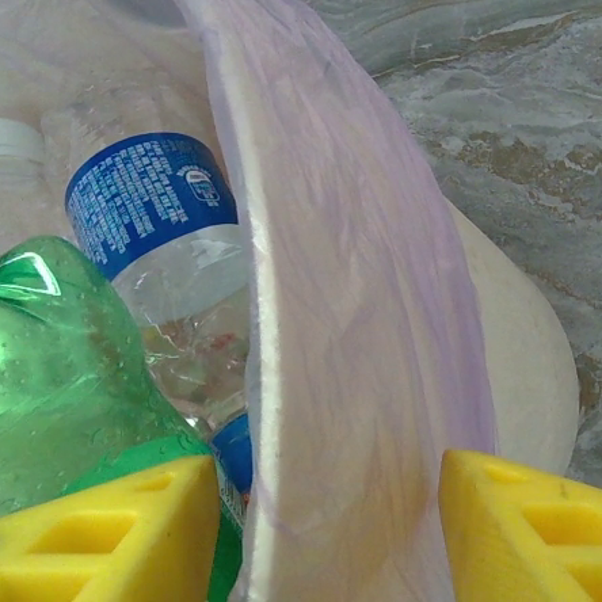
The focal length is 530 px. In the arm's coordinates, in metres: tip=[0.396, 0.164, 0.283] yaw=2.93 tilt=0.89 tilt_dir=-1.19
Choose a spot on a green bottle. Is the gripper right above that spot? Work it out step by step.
Green bottle: pixel (26, 385)
Where the gripper would land: (590, 432)
Gap right in the picture ≈ -0.060 m
Gap up in the picture ≈ 0.017 m
Picture right, in the arm's axes = (cos(yaw), sin(yaw)) = (cos(2.93), sin(2.93)) = (-0.978, 0.210)
Picture up, in the arm's axes = (-sin(yaw), cos(yaw)) = (-0.210, -0.978)
Move = gap right * picture right + gap up * picture up = -0.060 * (-0.978, 0.210) + 0.017 * (-0.210, -0.978) = (0.055, -0.029) m
Goal = tip + move = (0.396, 0.164) + (0.055, -0.029) = (0.451, 0.135) m
Distance to move = sqrt(0.055^2 + (-0.029)^2) = 0.062 m
Lined up (within 0.02 m)? 0.062 >= 0.02, so no
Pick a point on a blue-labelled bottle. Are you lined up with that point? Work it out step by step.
Blue-labelled bottle: pixel (148, 210)
Where the gripper would land: (590, 432)
Gap right in the picture ≈ -0.076 m
Gap up in the picture ≈ 0.074 m
Picture right, in the arm's axes = (cos(yaw), sin(yaw)) = (cos(2.93), sin(2.93)) = (-0.978, 0.210)
Picture up, in the arm's axes = (-sin(yaw), cos(yaw)) = (-0.210, -0.978)
Move = gap right * picture right + gap up * picture up = -0.076 * (-0.978, 0.210) + 0.074 * (-0.210, -0.978) = (0.059, -0.088) m
Goal = tip + move = (0.396, 0.164) + (0.059, -0.088) = (0.455, 0.076) m
Distance to move = sqrt(0.059^2 + (-0.088)^2) = 0.106 m
Lined up (within 0.02 m)? 0.106 >= 0.02, so no
